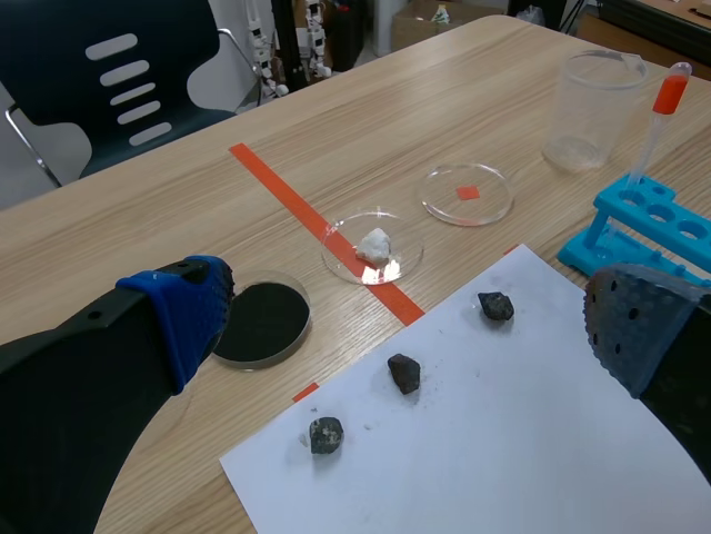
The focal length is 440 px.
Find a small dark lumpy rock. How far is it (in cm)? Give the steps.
Position in the image: (403, 367)
Opposite edges: (397, 354), (415, 389)
Size in the image = √((415 − 397)² + (389 − 354)²) = 39 px
Actual size ≈ 2.7 cm
Distance from the camera = focal length × actual size / size in the image = 440 × 2.7 / 39 = 30.5 cm
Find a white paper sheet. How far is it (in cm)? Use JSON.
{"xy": [519, 438], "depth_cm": 28.0}
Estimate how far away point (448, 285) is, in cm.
36.6
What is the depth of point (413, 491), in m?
0.264
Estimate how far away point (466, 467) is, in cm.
27.1
